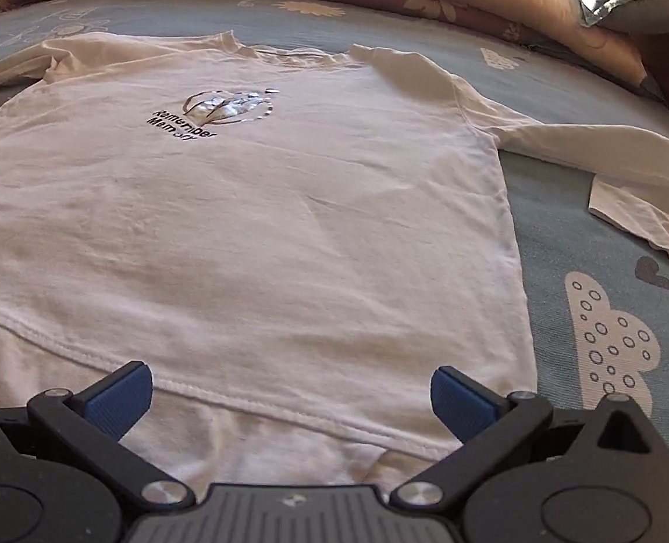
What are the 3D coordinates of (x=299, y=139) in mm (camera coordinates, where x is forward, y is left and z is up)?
(317, 25, 100)

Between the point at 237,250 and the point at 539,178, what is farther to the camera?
the point at 539,178

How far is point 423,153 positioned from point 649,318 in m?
0.205

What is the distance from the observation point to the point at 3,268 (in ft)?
0.625

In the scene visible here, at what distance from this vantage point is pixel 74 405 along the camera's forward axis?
84 mm

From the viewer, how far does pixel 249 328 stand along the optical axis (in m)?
0.188

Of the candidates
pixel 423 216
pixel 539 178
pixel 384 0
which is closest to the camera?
pixel 423 216

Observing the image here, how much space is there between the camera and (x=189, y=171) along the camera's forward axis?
0.877 feet

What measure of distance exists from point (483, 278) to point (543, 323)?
4.2 cm

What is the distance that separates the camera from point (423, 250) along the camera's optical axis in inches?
9.54

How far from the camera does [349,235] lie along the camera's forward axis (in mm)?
243

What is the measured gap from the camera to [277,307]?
0.650 feet

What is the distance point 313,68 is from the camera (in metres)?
0.460

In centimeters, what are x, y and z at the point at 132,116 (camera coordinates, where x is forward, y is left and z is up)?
(32.6, 17.0, 13.3)

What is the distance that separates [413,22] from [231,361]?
2.869ft

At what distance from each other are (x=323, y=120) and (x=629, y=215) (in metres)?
0.273

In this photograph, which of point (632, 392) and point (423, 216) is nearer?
point (632, 392)

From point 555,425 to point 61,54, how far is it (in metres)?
0.537

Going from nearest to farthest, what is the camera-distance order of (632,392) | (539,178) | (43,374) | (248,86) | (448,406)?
(448,406) < (43,374) < (632,392) < (539,178) < (248,86)

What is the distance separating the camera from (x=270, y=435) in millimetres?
154

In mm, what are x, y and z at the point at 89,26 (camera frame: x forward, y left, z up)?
(599, 428, 445)

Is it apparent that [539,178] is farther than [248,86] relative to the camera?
No

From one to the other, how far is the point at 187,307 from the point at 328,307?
0.216ft
